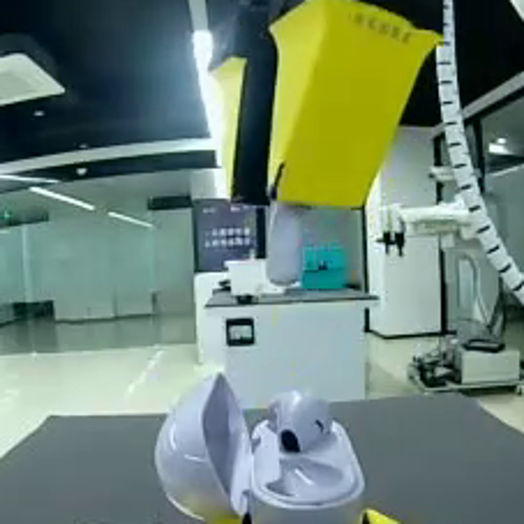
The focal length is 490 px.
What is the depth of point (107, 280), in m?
4.81
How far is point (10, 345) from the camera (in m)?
4.68
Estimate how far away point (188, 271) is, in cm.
490.9
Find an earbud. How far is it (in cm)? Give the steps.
Location: (301, 418)
Endpoints: (271, 421), (331, 421)
Size in pixels = 331 − 271 = 60 px
Real size ≈ 1.4 cm
Distance = focal length × real size ÷ size in pixels = 490 × 1.4 ÷ 60 = 11.4 cm
